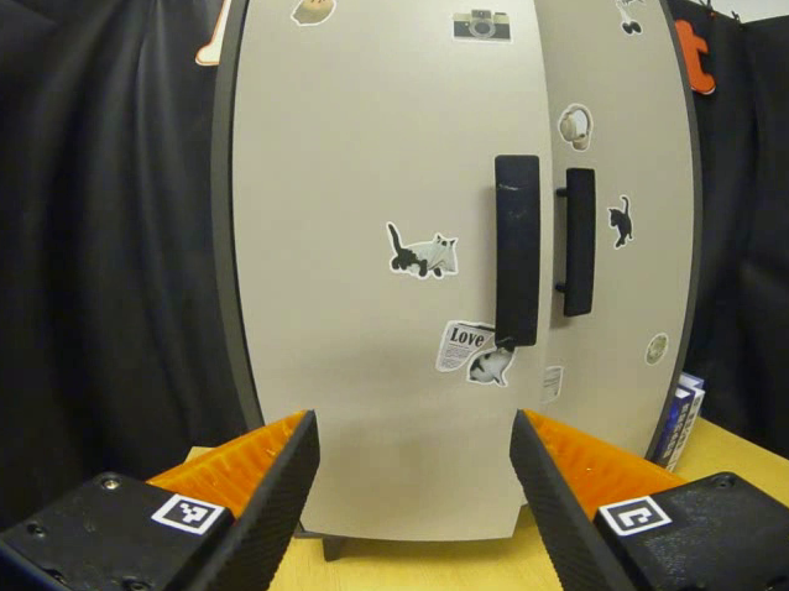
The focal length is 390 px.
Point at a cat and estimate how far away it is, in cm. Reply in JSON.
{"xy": [422, 250], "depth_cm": 25.1}
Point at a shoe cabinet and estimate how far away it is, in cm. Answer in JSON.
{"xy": [456, 203], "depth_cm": 24.9}
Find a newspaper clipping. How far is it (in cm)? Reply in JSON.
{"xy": [469, 349], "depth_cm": 26.0}
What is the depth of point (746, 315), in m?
0.801
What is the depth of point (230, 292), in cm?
25.7
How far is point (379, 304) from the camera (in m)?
0.256
